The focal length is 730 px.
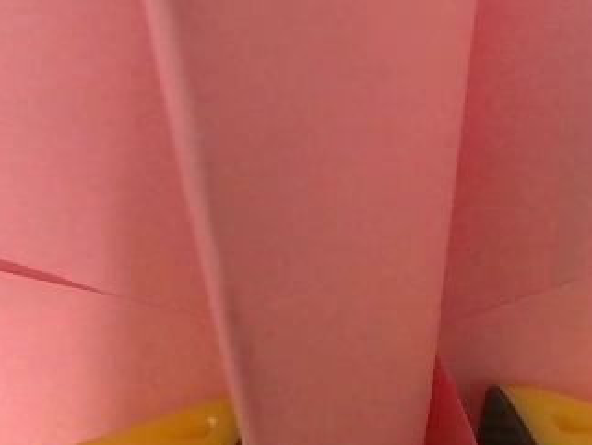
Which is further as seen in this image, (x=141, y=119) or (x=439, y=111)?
(x=141, y=119)

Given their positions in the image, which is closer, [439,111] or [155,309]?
[439,111]

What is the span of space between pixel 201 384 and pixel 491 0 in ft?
0.192

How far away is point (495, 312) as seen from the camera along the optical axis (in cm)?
8.7

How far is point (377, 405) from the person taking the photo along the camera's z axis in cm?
7.2

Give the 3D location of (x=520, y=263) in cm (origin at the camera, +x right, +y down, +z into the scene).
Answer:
(2.7, 0.5, 8.5)

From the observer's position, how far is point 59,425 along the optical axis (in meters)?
0.099

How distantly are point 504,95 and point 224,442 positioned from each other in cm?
4.8

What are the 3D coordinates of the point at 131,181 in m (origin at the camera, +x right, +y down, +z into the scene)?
(-0.020, -0.005, 0.090)

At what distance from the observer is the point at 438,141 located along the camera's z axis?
0.222 feet

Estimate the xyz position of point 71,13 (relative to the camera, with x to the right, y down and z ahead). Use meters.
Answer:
(-0.026, -0.024, 0.086)

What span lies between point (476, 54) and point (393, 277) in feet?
0.093

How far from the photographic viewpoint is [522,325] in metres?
0.087

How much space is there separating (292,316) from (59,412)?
46 mm

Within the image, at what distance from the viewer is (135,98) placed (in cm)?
8.7

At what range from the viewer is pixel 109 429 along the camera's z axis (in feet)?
0.323

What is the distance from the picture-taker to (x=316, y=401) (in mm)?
71

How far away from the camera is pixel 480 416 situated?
9.1 centimetres

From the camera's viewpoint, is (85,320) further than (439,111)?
Yes

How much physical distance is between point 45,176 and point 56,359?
0.023 metres
